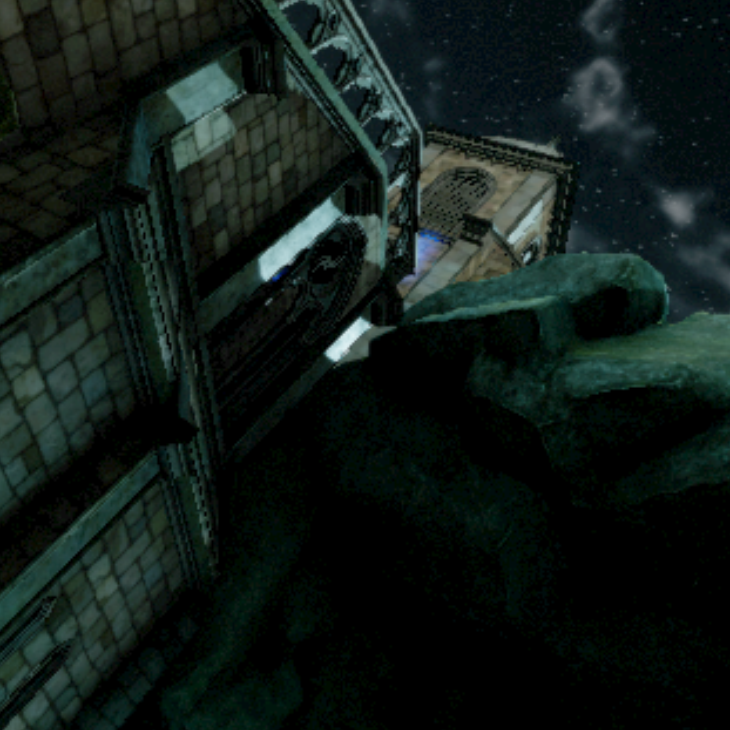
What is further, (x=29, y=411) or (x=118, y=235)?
(x=29, y=411)

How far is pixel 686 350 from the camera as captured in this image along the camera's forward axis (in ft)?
33.3

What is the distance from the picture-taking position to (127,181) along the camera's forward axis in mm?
6315

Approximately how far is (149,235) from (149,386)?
8.45 feet

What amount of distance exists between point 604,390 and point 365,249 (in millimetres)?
5746

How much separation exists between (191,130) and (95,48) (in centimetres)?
193

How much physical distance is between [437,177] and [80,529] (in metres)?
21.1

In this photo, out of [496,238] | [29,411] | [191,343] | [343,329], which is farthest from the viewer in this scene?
[496,238]

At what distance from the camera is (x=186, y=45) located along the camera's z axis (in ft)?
26.8

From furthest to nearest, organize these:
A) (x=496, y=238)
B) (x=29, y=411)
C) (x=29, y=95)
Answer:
(x=496, y=238) → (x=29, y=411) → (x=29, y=95)

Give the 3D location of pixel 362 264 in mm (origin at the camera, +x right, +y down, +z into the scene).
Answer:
(-89, -1968, 14149)

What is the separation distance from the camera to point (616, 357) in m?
10.1

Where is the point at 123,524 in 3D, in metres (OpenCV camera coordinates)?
(-3.01, 1.90, 9.37)

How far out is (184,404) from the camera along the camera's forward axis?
29.6ft

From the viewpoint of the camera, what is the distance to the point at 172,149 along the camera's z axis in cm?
874

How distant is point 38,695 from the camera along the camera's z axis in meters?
9.34

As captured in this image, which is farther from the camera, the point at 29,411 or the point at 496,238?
the point at 496,238

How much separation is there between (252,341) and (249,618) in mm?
7172

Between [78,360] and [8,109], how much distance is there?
5363mm

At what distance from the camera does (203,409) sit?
11.0m

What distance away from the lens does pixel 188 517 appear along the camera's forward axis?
10.3m

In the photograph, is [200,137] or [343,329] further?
[343,329]

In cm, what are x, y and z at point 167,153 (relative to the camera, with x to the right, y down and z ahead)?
(-225, -241, 807)
